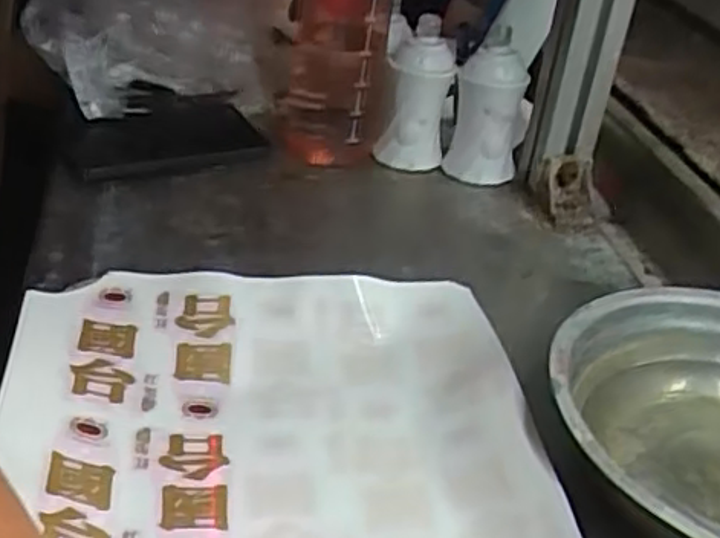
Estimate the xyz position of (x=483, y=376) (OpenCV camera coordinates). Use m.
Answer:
(0.068, 0.060, 0.481)

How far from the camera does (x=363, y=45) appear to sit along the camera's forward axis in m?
0.666

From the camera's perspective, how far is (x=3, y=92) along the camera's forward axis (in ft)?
4.759

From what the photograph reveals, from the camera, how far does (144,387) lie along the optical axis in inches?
17.78

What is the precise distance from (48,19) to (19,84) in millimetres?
719

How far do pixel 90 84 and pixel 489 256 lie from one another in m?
0.354

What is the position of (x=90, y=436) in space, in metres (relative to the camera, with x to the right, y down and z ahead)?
(-0.134, 0.083, 0.413)

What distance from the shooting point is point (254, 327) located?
0.497 metres

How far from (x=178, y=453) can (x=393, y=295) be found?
0.177m

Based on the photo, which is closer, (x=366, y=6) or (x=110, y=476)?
(x=110, y=476)

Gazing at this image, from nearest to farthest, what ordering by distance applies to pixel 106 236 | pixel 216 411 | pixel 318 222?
pixel 216 411 → pixel 106 236 → pixel 318 222

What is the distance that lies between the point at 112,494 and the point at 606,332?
0.284 m

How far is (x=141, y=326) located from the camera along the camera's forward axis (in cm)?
48.6

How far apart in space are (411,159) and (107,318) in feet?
1.107

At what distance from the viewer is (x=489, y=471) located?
0.430 metres

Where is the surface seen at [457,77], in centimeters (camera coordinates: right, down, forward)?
(7.8, -15.5, 70.4)

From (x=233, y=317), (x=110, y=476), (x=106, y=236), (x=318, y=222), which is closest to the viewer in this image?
(x=110, y=476)

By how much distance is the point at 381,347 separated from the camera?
50.2 centimetres

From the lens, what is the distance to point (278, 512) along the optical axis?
402mm

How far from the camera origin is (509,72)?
0.695 metres

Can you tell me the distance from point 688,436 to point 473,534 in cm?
14.3

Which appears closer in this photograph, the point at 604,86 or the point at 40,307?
the point at 40,307
